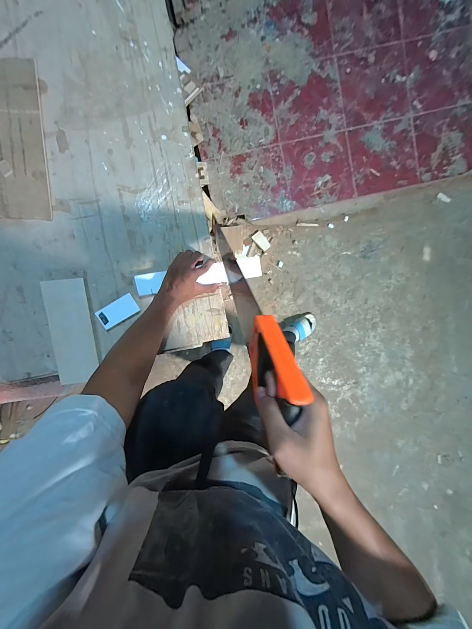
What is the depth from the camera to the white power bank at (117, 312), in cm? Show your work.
Edge pixels: (100, 323), (135, 301)
Actual span across the view ≈ 9.9 cm
Span in pixels = sqrt((135 - 100)^2 + (323 - 301)^2) = 41 px
Focal length ≈ 250 px
Depth = focal length * actual span / span in pixels = 250 * 9.9 / 41 = 60.4 cm
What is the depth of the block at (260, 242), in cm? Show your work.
Edge pixels: (254, 233), (268, 249)
Actual span across the view ≈ 10.9 cm
Span in pixels = sqrt((268 - 254)^2 + (249 - 233)^2) = 21 px
Depth = focal length * actual span / span in pixels = 250 * 10.9 / 21 = 129.8 cm
